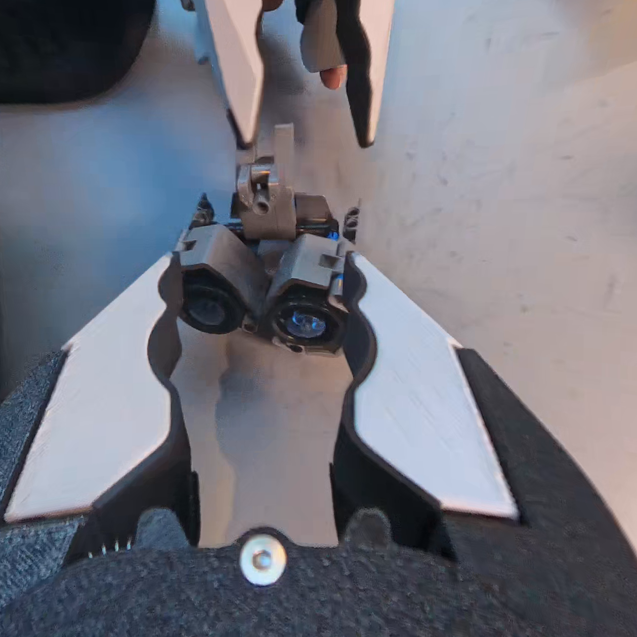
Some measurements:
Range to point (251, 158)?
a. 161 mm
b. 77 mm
a. 161 mm
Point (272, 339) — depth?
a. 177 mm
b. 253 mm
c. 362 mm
a. 177 mm
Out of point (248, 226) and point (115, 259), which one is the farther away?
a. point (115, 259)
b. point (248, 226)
a. point (115, 259)
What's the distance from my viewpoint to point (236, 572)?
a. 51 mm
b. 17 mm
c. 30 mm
a. 51 mm
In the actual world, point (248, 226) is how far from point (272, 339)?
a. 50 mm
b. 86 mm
a. 50 mm
